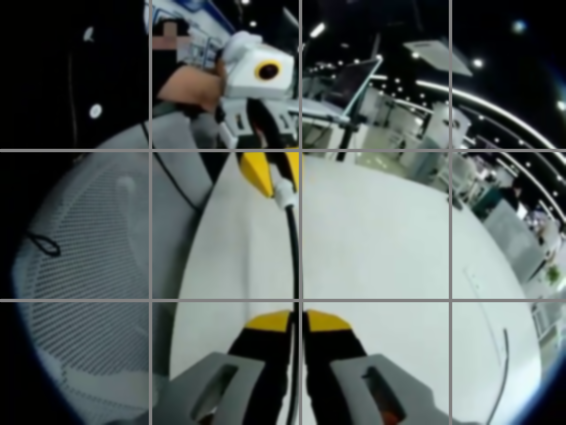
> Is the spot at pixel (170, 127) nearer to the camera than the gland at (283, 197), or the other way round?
The gland at (283, 197)
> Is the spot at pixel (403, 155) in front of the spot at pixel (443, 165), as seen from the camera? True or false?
False
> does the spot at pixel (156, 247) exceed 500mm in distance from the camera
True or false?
False
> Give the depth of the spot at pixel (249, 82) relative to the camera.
About 164mm
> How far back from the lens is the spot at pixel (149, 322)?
About 140mm
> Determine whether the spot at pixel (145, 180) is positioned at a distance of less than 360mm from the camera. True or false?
True
